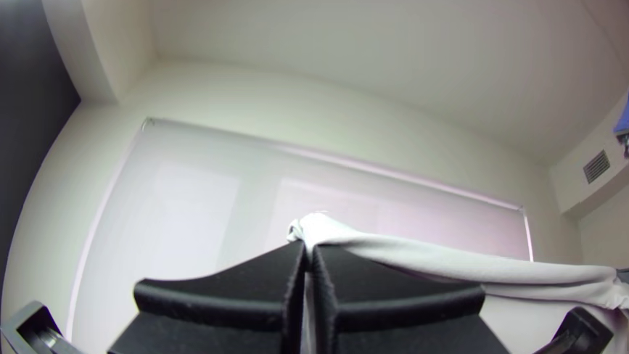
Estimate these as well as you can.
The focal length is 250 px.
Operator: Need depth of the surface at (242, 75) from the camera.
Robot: 35.6 in
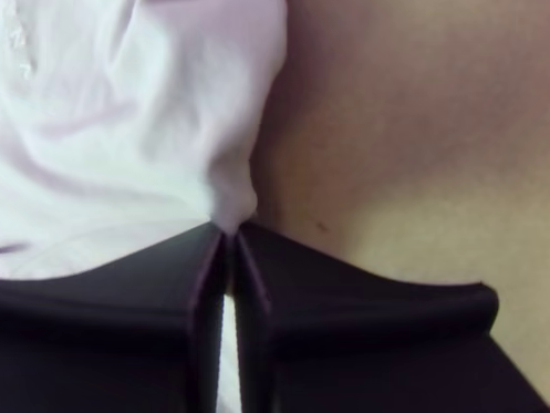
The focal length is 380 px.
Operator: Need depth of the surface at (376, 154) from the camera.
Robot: 4.3 in
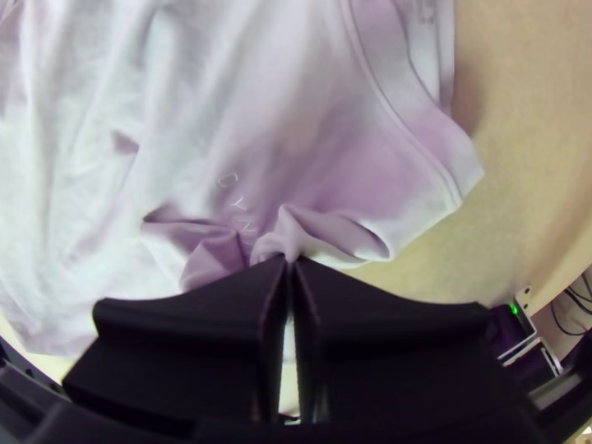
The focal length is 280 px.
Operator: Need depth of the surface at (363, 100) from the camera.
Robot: 4.7 in
